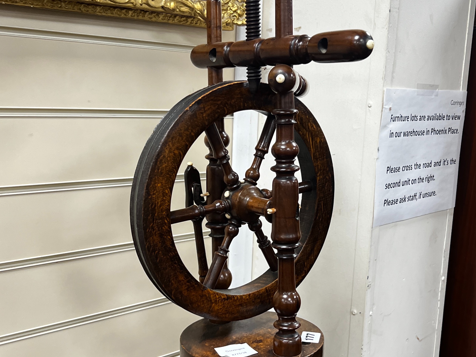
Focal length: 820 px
What is the longest dimension of the turned upright post at (x=286, y=211)?
(1) 364mm
(2) 233mm
Answer: (1) 364mm
Tell me how wide the spinning wheel at (x=224, y=203) is.
(1) 320mm
(2) 152mm
Answer: (1) 320mm
Which one is more in the foreground, the spinning wheel at (x=224, y=203) or the printed paper sign at (x=417, y=153)?
(1) the spinning wheel
(2) the printed paper sign
Answer: (1) the spinning wheel
